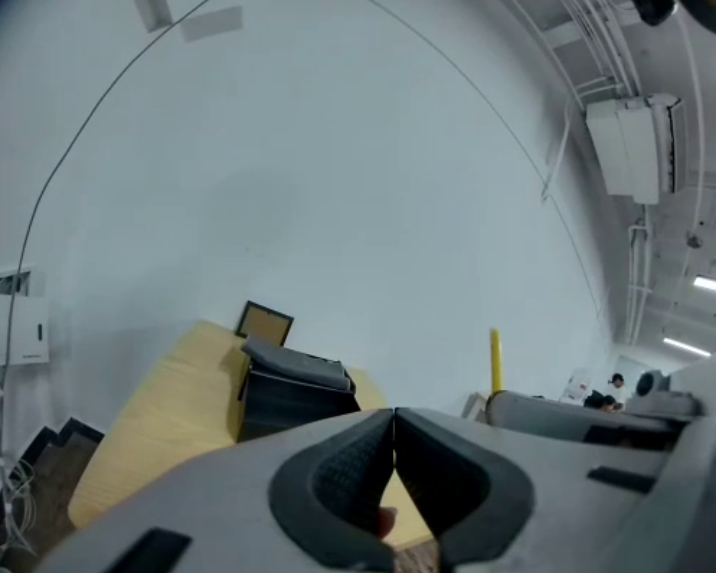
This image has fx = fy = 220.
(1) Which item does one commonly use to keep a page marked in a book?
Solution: A bookmark.
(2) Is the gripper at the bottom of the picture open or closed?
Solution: Closed.
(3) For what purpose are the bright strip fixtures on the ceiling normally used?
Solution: Lighting the room.
(4) I'm trying to figure out how much farther back the spot at (579, 398) is than the spot at (216, 239). Any idea?
Solution: 1.241 m.
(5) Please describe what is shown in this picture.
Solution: A wide-angle view from a gripper shows a room with a large pale wall, a yellow surface holding a black box-like object with a grey top, and a few people in the background.
(6) Please tell me the depth of the box at (294, 385) as seen from the camera.
Solution: 0.417 m.
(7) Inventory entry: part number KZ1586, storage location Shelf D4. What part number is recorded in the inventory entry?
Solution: The recorded part number is KZ1586.
(8) How far back from the lens is the spot at (236, 151)?
Solution: 0.554 m.
